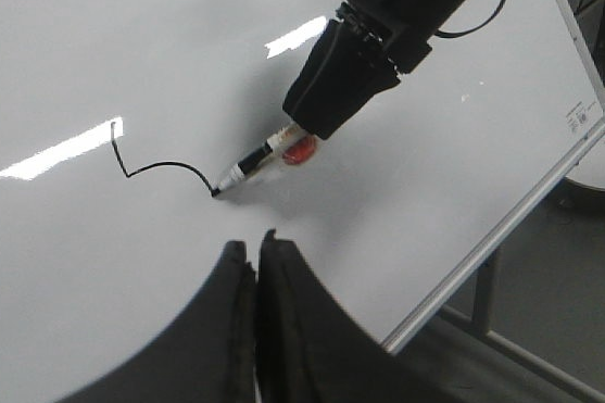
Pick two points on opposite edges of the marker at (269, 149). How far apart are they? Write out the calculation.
Actual size ≈ 8.2 cm
Endpoints: (212, 190), (300, 128)
Size in the image = √((300 - 212)² + (190 - 128)²) = 108 px
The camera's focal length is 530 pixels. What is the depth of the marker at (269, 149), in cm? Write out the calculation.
Distance = focal length × actual size / size in the image = 530 × 8.2 / 108 = 40.2 cm
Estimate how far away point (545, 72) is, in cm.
65.3
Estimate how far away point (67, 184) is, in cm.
35.2
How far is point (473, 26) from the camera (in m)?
0.592
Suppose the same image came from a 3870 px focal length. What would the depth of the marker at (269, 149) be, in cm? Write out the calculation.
Distance = focal length × actual size / size in the image = 3870 × 8.2 / 108 = 293.8 cm
